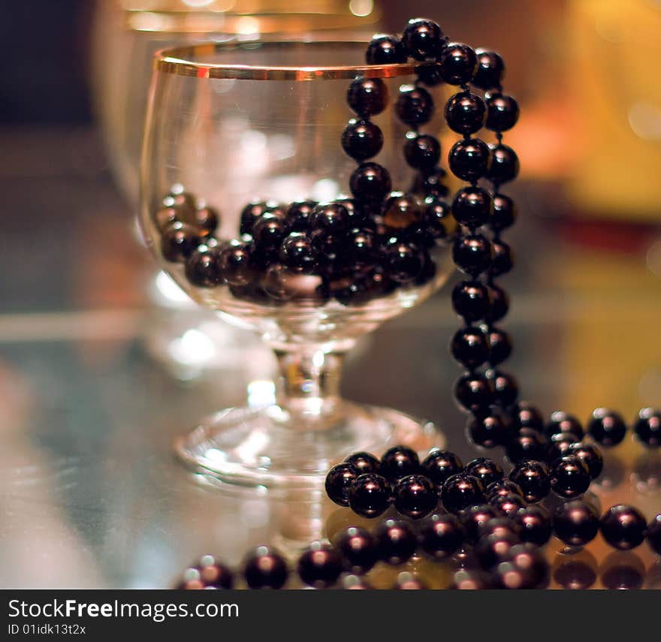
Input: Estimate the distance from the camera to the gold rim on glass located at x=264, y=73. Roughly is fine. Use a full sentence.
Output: The gold rim on glass located at x=264, y=73 sits 33cm from the camera.
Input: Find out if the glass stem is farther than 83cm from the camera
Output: No
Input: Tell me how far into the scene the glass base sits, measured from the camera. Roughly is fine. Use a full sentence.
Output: Seen from the camera, the glass base lies at a depth of 36cm.
